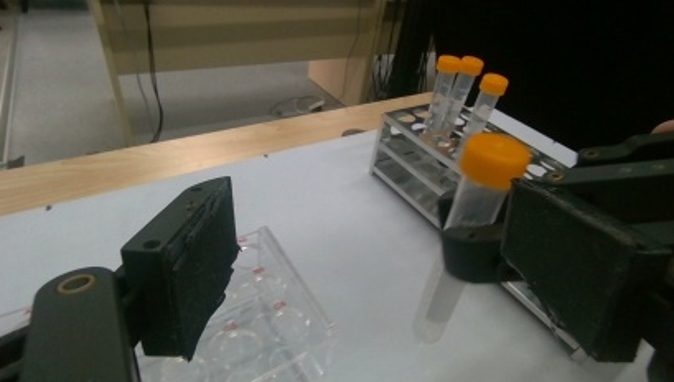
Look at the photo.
measured depth of the tube at pixel column 472, row 206	0.13 m
the point at column 4, row 122 camera depth	1.57 m
estimated depth of the point at column 96, row 244	0.27 m
front-most of the point at column 607, row 318, the point at column 490, row 55	the point at column 607, row 318
the point at column 137, row 73 range from camera	1.32 m
3D dist the point at column 137, row 73 to the tube at pixel column 472, row 206	1.50 m
camera-to-point at column 304, row 97 distance	2.15 m
distance between the point at column 490, row 55 and the point at column 607, row 318	1.38 m
